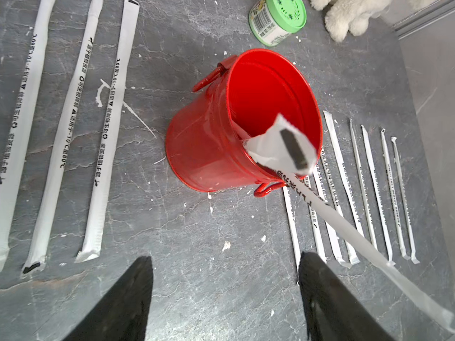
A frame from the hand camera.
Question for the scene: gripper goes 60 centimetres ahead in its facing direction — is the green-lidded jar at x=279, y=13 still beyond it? no
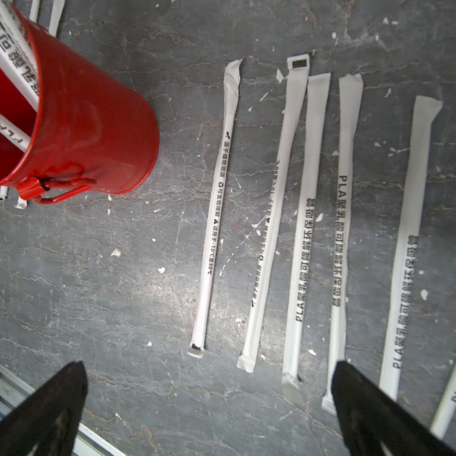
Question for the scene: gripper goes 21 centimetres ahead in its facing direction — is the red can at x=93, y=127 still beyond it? no
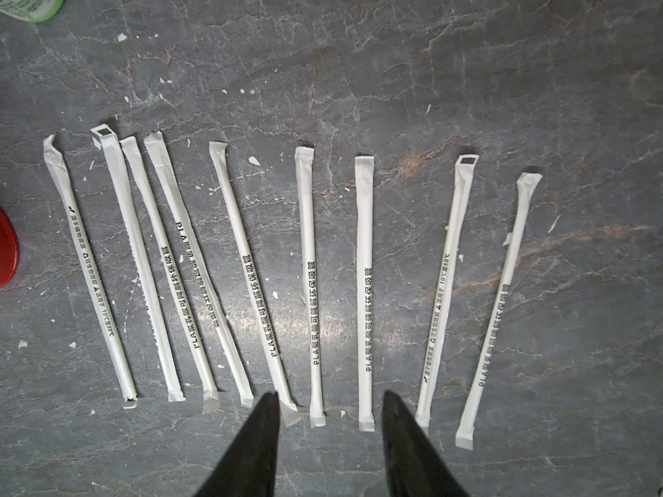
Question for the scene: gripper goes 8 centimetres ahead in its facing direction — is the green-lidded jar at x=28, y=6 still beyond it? yes
